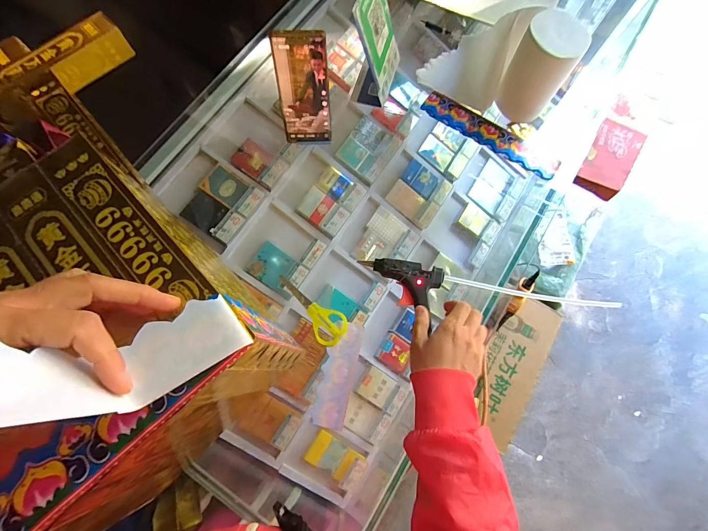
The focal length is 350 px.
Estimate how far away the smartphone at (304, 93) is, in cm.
51.5
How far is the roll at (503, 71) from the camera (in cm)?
54.7
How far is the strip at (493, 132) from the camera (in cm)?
58.4
